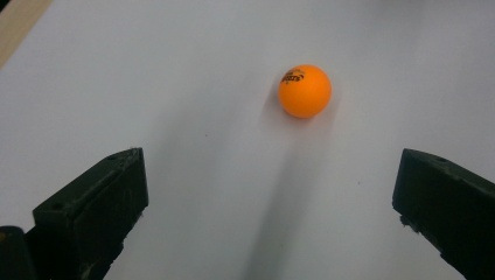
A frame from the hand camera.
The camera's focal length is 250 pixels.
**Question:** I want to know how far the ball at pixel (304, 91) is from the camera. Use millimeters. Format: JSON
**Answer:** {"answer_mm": 181}

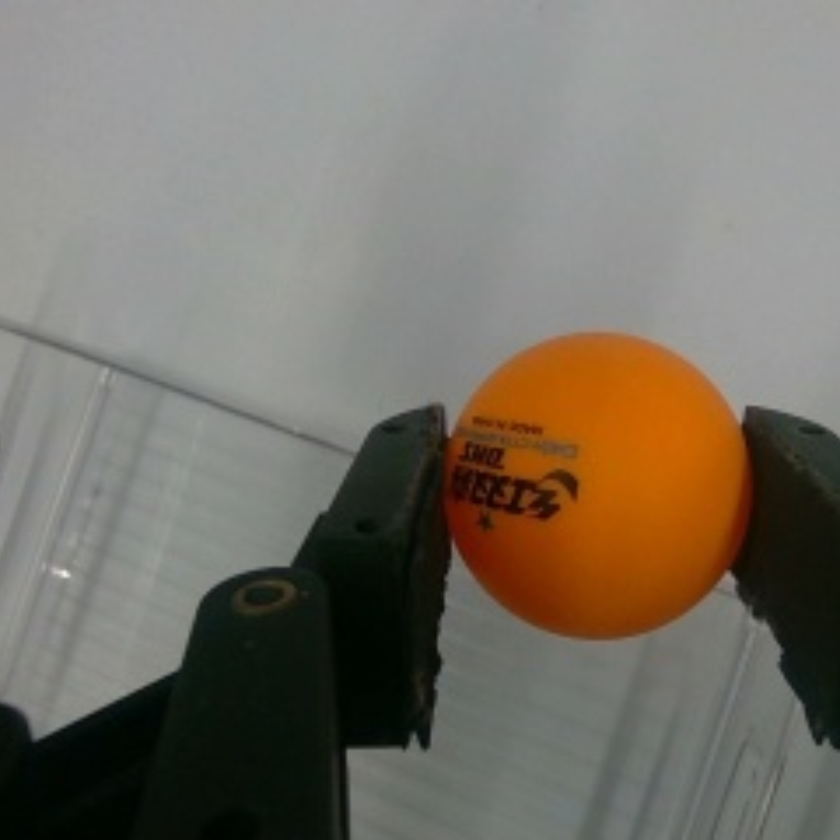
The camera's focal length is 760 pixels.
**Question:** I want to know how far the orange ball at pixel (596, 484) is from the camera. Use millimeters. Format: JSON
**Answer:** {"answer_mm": 75}

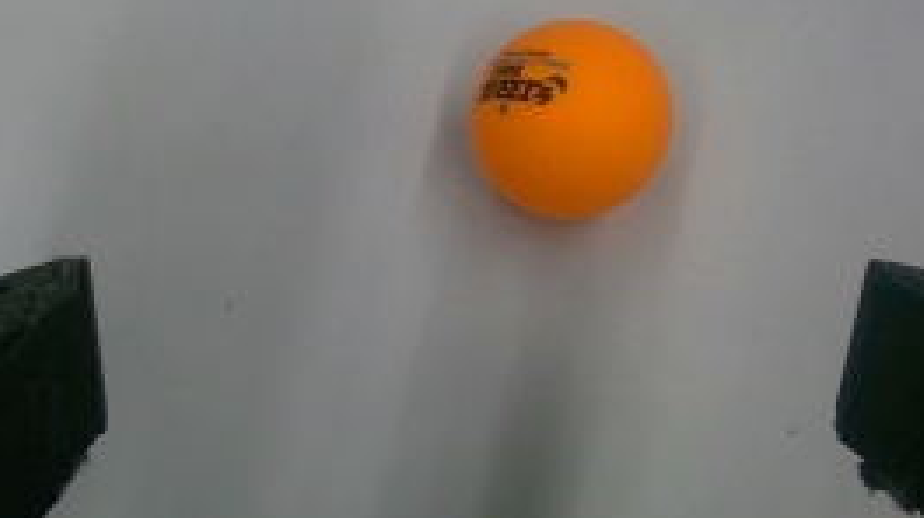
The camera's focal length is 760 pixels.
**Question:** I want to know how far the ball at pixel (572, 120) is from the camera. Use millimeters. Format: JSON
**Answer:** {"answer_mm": 140}

